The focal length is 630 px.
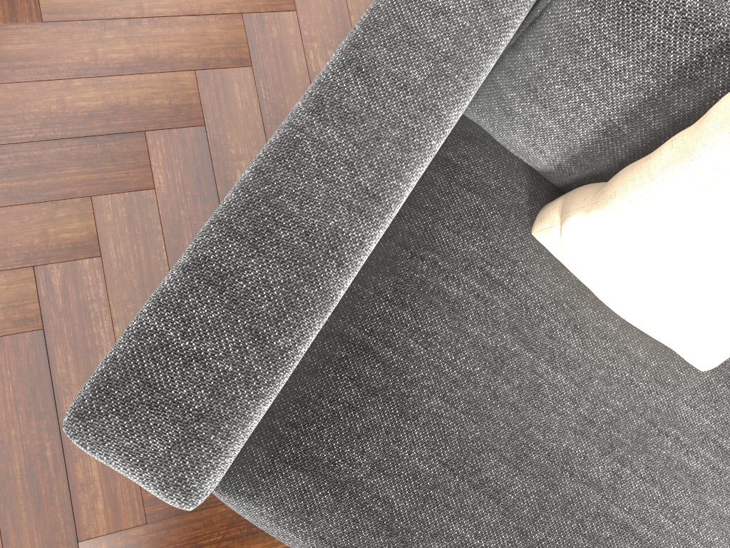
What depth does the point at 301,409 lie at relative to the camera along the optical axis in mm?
1072

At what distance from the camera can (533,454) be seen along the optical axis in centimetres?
115

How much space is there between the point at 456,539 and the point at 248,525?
0.50 meters

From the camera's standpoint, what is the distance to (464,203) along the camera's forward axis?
3.94 ft

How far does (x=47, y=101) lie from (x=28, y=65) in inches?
3.5

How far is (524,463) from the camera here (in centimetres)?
115

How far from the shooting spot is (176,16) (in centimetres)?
148

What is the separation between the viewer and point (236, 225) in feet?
2.64

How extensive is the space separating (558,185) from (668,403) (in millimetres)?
484

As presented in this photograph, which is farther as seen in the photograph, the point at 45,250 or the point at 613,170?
the point at 45,250

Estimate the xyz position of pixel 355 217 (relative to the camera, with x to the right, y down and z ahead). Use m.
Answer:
(-0.01, -0.09, 0.85)

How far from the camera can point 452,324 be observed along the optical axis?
1.15 metres

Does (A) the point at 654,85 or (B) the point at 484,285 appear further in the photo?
(B) the point at 484,285

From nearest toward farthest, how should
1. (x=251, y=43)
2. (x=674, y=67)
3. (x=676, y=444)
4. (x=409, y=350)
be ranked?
1. (x=674, y=67)
2. (x=409, y=350)
3. (x=676, y=444)
4. (x=251, y=43)

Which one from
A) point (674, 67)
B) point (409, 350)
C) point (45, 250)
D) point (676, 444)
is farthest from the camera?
point (45, 250)

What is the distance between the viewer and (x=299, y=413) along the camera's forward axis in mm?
1070

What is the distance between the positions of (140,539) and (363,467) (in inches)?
22.4

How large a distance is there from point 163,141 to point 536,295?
0.89 meters

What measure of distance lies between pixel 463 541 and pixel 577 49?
0.84 meters

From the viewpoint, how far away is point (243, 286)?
2.60ft

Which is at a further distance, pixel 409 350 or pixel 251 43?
pixel 251 43

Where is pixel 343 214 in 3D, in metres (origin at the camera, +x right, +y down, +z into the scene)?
(-0.03, -0.10, 0.84)

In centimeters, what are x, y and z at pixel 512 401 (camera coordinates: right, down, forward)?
(27, 21, 116)
